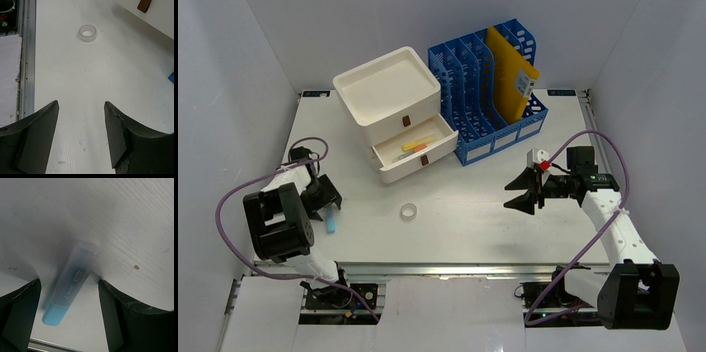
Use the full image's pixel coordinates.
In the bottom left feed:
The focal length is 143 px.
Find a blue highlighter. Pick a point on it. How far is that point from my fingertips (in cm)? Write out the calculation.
Where the fingertips would meet: at (68, 282), depth ≈ 14.9 cm
Blue highlighter: at (73, 276), depth ≈ 12.6 cm
Ahead = object depth − fingertip depth = 12.6 − 14.9 = -2.3 cm
Right of the fingertips ≈ 0.5 cm
Down from the fingertips ≈ -0.8 cm
Distance = √(ahead² + right² + down²) = √((-2.3)² + 0.5² + (-0.8)²) = 2.5 cm
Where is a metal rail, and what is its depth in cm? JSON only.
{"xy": [51, 346], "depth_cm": 27.0}
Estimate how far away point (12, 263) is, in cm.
13.3
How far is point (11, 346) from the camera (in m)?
0.085
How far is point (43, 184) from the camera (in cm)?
9.1
